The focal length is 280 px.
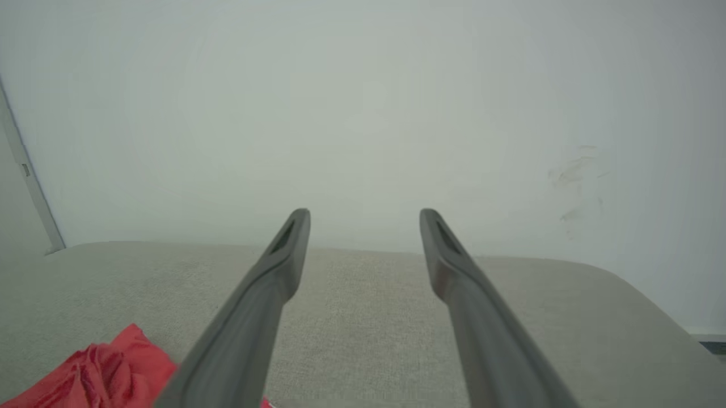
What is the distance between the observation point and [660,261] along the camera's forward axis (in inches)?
22.75

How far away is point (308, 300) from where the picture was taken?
36.8 centimetres

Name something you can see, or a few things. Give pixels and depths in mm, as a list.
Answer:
- garment (97, 368): 222 mm

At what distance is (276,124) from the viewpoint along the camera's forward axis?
0.628 metres

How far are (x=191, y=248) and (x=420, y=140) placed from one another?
20.40 inches

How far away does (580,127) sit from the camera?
1.739 feet

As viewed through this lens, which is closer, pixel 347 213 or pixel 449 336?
pixel 449 336

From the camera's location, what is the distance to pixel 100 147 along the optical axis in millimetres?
733

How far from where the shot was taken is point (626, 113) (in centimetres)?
50.8

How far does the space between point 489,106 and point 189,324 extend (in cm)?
61.6

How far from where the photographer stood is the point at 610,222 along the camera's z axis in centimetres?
57.3

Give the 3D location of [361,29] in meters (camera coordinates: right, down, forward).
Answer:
(0.001, -0.341, 0.541)

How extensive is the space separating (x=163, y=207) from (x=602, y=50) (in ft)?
3.505

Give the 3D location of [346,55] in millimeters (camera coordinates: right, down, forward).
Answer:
(-30, -298, 561)

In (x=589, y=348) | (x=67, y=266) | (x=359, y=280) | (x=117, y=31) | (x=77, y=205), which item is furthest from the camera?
(x=77, y=205)

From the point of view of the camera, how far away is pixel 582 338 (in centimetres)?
29.8

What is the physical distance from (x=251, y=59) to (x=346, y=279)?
1.672ft

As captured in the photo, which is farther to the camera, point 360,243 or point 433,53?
point 360,243
